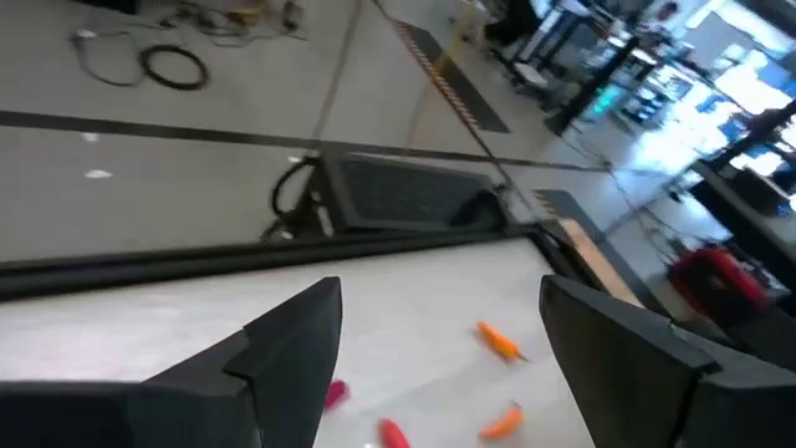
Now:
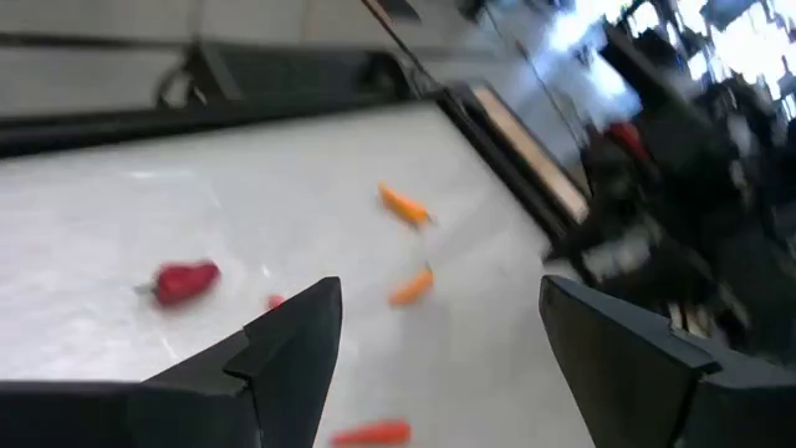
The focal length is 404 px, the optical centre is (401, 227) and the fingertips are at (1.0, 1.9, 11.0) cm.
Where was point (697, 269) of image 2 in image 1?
out of view
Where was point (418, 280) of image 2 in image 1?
[507, 418]
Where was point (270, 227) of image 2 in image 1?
[383, 354]
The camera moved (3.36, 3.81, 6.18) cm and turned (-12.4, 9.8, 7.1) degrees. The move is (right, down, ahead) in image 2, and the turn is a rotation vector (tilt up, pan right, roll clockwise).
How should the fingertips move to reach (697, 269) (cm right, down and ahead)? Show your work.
In image 1: out of view, so can't triangulate
Depth by eye: about 23.7 cm
Right of the camera: about 17.6 cm
Down from the camera: about 2.5 cm
Offset = (right, down, depth) - fingertips = (17.6, 2.5, 23.7) - (1.0, 1.9, 11.0) = (16.6, 0.6, 12.7) cm
Between the fingers? no
